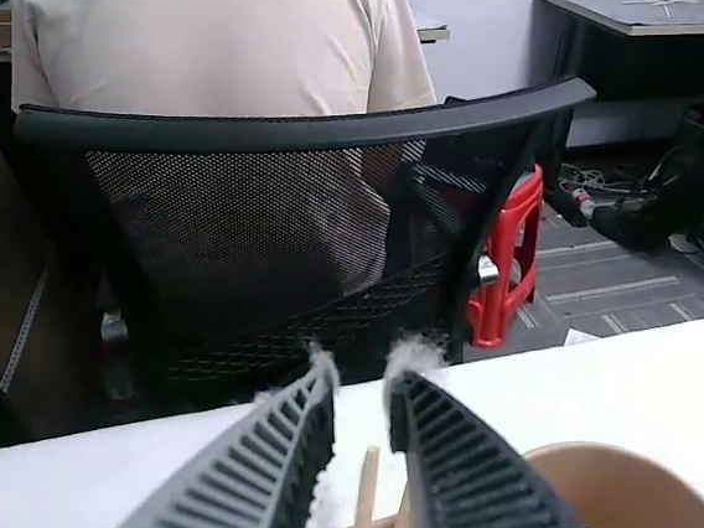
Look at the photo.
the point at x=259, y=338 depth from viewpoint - 24.7 in
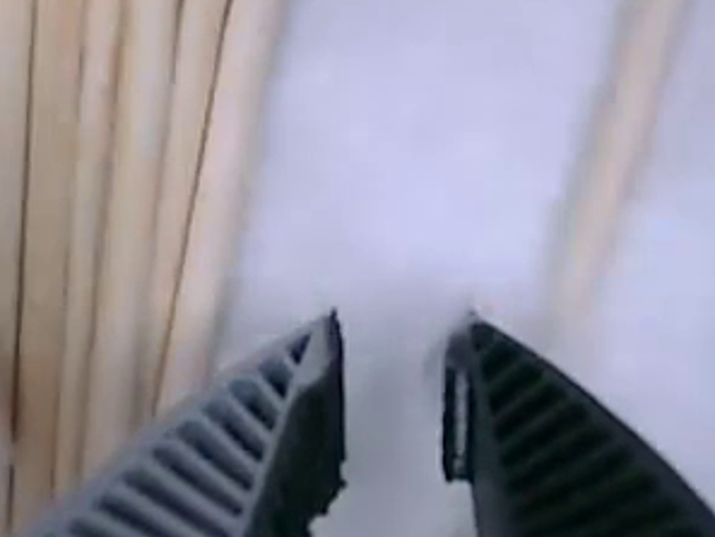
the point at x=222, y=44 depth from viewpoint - 5.0 in
